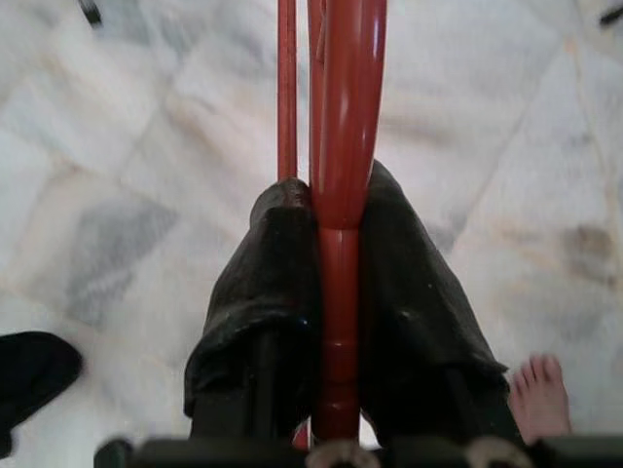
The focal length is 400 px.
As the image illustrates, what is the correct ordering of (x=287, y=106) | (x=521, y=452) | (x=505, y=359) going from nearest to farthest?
(x=521, y=452), (x=287, y=106), (x=505, y=359)

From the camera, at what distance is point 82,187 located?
707 mm

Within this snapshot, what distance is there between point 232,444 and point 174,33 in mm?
845

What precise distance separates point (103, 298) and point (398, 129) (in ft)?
1.97

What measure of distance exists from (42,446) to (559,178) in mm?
988

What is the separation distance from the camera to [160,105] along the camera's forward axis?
0.73 m

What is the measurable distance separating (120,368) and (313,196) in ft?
2.33

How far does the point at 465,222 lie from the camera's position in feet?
2.24

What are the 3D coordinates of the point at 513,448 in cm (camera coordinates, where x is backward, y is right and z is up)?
(-6.0, 3.2, -3.5)

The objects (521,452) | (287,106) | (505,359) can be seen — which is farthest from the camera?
(505,359)

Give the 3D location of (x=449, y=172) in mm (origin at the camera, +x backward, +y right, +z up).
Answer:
(-698, 251, 93)

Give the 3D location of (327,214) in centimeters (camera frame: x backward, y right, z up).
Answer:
(-6.8, 0.3, 0.2)

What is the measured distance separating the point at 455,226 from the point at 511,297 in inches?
5.95

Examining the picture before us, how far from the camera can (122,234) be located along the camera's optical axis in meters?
0.69

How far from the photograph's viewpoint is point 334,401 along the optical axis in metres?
0.07

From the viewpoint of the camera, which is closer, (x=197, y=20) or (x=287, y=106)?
(x=287, y=106)

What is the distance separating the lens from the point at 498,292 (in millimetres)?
659

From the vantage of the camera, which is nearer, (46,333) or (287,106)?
(287,106)

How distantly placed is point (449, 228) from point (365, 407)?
66.1 centimetres

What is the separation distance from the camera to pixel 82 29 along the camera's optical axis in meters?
0.77

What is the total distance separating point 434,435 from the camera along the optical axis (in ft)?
0.21

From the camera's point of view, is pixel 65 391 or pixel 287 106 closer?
pixel 287 106

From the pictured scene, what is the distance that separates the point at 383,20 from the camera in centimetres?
6.0
